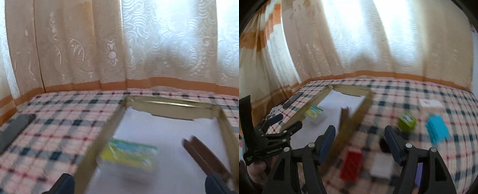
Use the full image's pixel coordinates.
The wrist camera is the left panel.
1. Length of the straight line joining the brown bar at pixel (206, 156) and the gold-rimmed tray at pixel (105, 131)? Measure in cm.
15.8
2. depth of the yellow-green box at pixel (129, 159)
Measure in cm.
19.1
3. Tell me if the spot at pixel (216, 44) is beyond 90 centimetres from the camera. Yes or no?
No.
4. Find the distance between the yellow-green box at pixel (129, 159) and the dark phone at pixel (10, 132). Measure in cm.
32.5
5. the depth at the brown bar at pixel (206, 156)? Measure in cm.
19.2
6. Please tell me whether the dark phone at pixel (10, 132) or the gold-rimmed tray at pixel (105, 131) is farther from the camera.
dark phone
